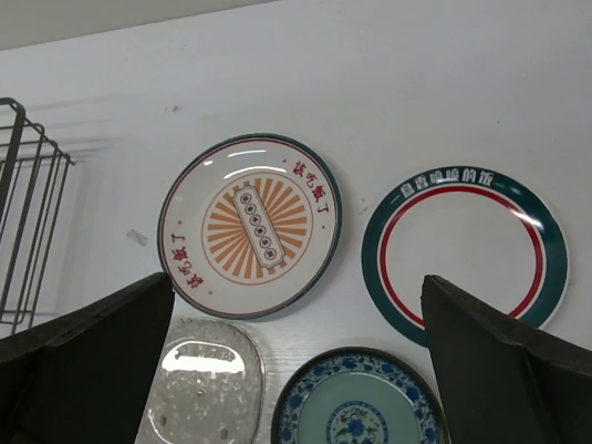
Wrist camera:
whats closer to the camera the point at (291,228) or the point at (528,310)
the point at (528,310)
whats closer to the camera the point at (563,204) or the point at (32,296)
the point at (563,204)
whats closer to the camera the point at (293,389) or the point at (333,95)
the point at (293,389)
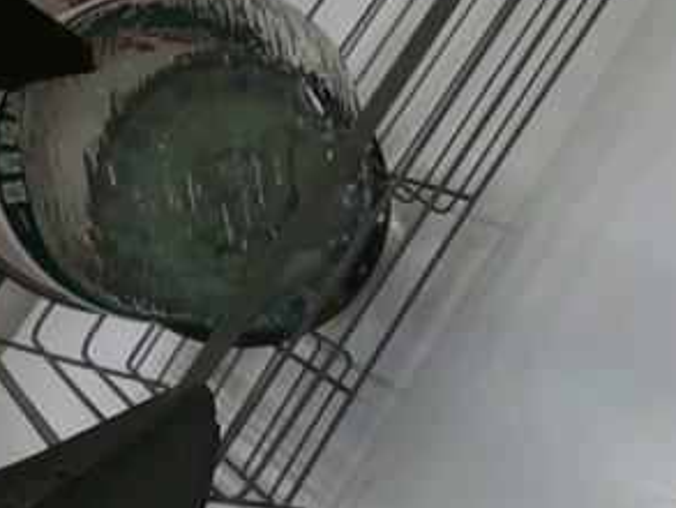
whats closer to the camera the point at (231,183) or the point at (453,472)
the point at (453,472)
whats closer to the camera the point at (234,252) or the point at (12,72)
the point at (12,72)
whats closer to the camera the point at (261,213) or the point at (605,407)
the point at (605,407)
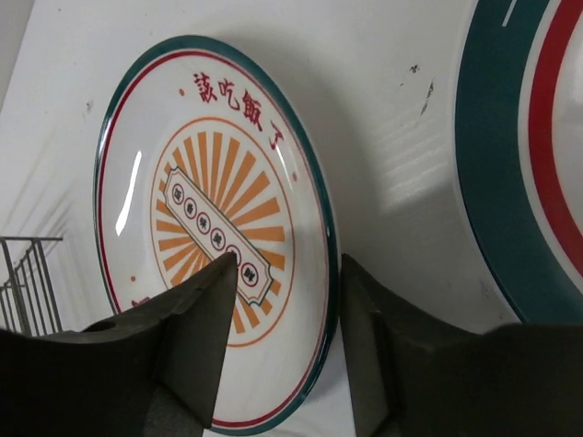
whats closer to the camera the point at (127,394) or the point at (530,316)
the point at (127,394)
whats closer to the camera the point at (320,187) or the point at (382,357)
the point at (382,357)
